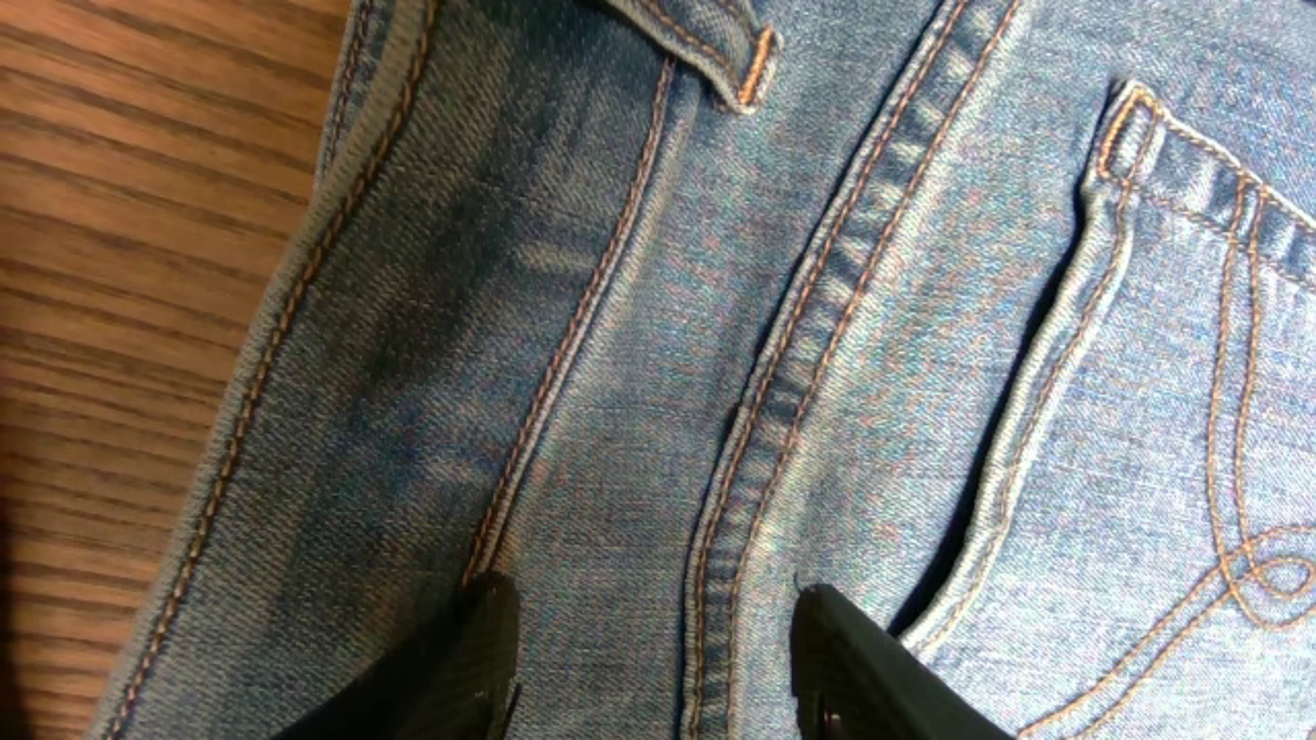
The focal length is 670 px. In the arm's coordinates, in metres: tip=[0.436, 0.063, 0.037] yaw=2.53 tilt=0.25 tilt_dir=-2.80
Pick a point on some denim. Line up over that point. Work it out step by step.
Denim: at (788, 294)
Going straight down, the gripper lands at: (636, 530)
Error right in the picture ≈ 0.026 m
Error up in the picture ≈ 0.041 m
Picture right, in the arm's axes = (cos(yaw), sin(yaw)) = (cos(2.53), sin(2.53)) = (-0.819, 0.574)
Picture up, in the arm's axes = (-sin(yaw), cos(yaw)) = (-0.574, -0.819)
Move = error right × picture right + error up × picture up = 0.026 × (-0.819, 0.574) + 0.041 × (-0.574, -0.819) = (-0.045, -0.019) m
New position = tip + move = (0.436, 0.063) + (-0.045, -0.019) = (0.391, 0.044) m
Distance to move = √((-0.045)² + (-0.019)²) = 0.049 m
Lined up to begin with (within 0.02 m)? 0.049 ≥ 0.02, so no
